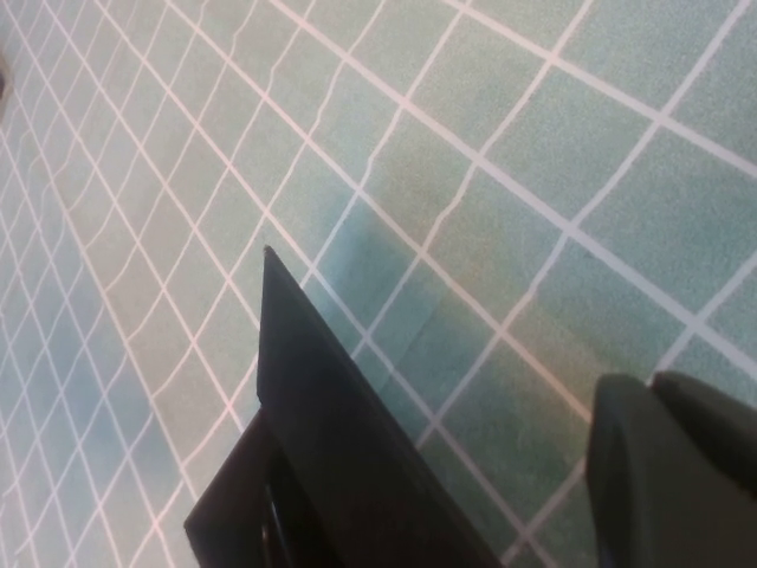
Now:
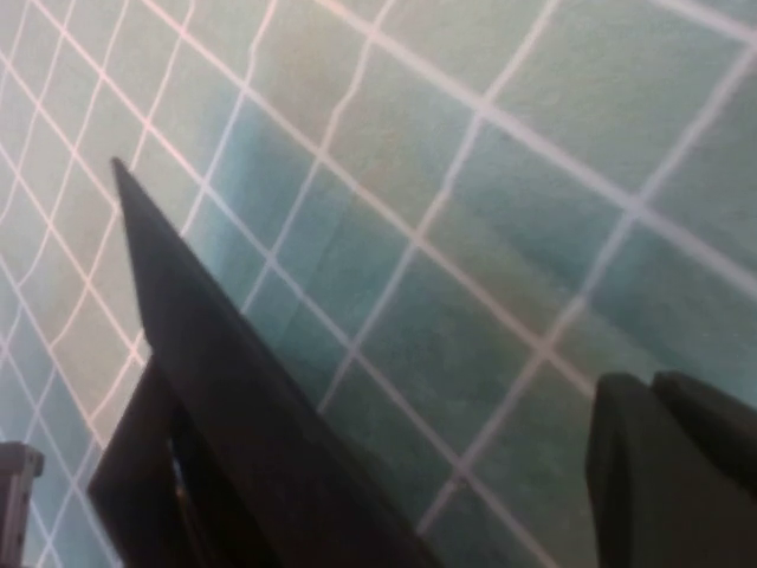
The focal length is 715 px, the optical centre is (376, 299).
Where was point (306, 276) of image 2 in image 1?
[398, 353]
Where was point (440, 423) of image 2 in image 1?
[510, 493]
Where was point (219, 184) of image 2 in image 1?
[325, 268]
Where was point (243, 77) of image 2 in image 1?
[358, 182]
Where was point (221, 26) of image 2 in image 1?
[344, 139]
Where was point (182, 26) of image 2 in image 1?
[308, 134]
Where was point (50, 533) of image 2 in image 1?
[126, 566]
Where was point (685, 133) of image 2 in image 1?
[741, 268]
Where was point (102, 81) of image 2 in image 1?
[228, 171]
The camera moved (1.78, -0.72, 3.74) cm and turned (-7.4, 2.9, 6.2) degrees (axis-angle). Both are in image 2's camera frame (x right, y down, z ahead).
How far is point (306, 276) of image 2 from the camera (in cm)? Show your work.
Same point in image 1: (398, 353)
Lens distortion: small
With the camera's turn undone = (398, 353) rotated by (7.4, -2.9, -6.2) degrees = (363, 260)
Shift in x = 363 - 306 = 57 px
Pixels from centre = 363 - 376 = -13 px
Depth = (focal length * move right - pixels from centre * move ahead) / shift = (715 * 1.78 - (-13) * 3.74) / 57 = (1272.7 - (-48.62)) / 57 = 1321.32 / 57 = 23.2 cm
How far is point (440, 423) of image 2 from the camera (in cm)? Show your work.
Same point in image 1: (510, 493)
Lens distortion: small
With the camera's turn undone = (510, 493) rotated by (7.4, -2.9, -6.2) degrees = (485, 383)
Shift in x = 485 - 440 = 45 px
Pixels from centre = 485 - 376 = 109 px
Depth = (focal length * move right - pixels from centre * move ahead) / shift = (715 * 1.78 - 109 * 3.74) / 45 = (1272.7 - 407.66) / 45 = 865.04 / 45 = 19.2 cm
